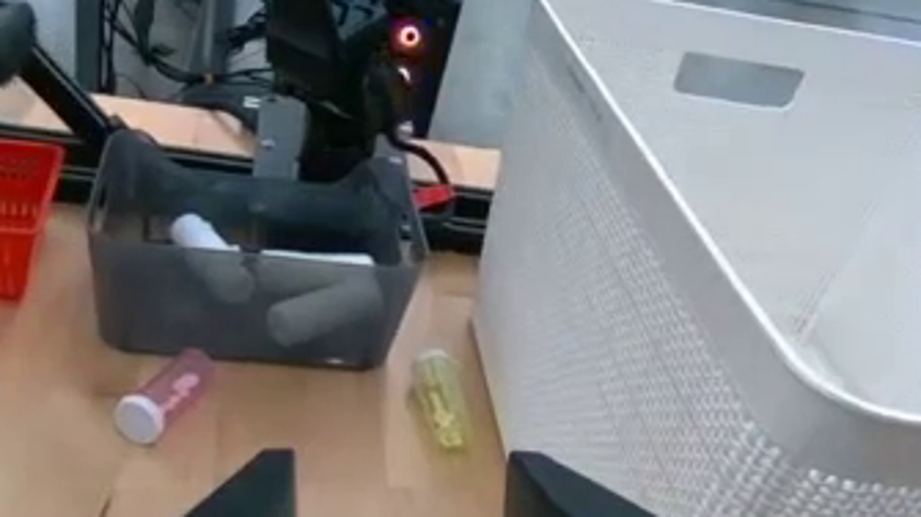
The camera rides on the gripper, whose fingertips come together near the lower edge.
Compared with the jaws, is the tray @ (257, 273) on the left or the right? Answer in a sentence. In the photo, the tray @ (257, 273) is found to the left of the gripper.
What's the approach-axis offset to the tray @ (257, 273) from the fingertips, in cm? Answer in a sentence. Along where the gripper points, the separation between its tips and the tray @ (257, 273) is 36.9 centimeters.
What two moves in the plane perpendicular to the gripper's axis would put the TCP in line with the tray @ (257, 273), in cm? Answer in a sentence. To center the tray @ (257, 273) on the tool axis, the gripper moves 5.1 centimeters to the left and 7.9 centimeters down.
